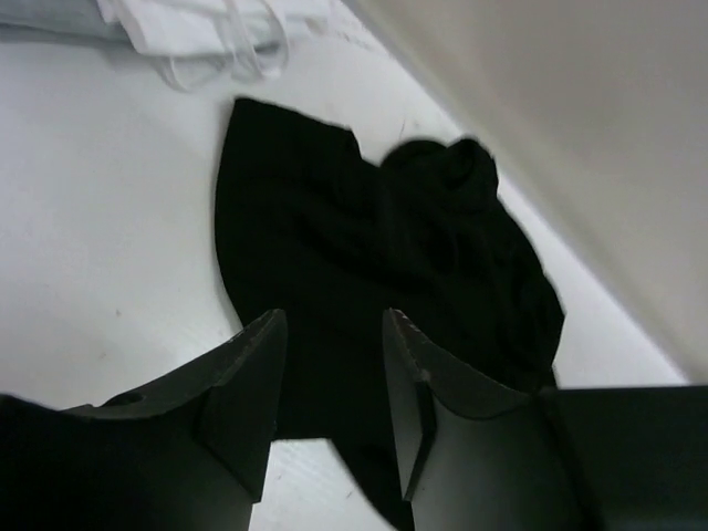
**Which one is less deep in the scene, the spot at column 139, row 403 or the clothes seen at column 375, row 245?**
spot at column 139, row 403

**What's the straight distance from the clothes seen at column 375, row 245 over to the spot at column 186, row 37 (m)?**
0.191

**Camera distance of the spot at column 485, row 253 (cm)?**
38.7

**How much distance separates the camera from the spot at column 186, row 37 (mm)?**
271

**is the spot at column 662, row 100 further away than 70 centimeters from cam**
No.

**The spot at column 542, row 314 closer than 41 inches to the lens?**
Yes.

